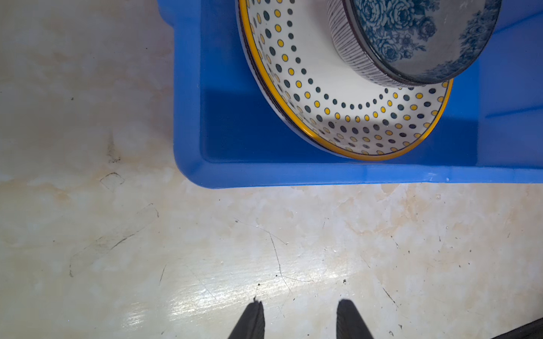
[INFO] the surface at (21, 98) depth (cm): 19.3
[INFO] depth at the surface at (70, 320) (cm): 20.0
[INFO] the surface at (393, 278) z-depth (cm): 27.8
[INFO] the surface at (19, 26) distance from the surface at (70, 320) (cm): 19.5
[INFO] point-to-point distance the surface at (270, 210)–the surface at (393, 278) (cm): 16.7
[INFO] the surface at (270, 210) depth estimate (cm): 24.0
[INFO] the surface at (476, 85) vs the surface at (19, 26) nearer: surface at (19, 26)
